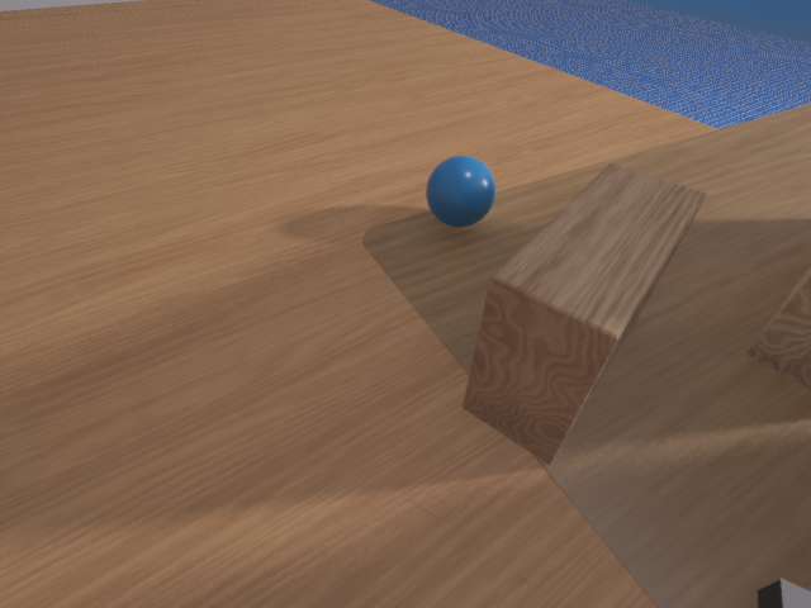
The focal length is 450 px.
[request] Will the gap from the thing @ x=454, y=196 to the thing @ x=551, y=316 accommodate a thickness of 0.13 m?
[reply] no
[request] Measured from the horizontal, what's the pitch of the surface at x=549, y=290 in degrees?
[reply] 0
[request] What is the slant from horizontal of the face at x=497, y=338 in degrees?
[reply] 90
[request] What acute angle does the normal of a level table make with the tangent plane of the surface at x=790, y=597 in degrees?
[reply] 90
